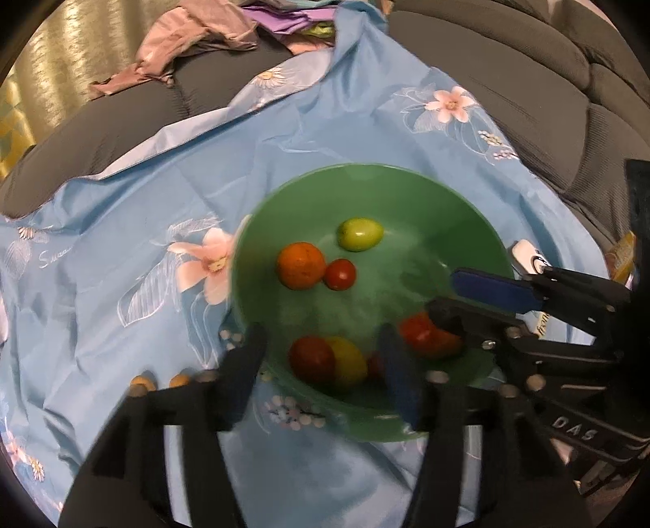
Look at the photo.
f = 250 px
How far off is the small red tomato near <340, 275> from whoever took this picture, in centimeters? About 21.5 cm.
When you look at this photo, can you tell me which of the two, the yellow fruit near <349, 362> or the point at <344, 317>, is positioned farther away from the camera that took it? The point at <344, 317>.
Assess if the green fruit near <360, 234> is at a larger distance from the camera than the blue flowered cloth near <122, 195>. No.
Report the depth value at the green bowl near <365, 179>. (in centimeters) About 22.1 cm.
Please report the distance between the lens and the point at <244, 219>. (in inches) About 9.3 in.
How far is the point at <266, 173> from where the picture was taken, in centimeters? About 30.2 cm.
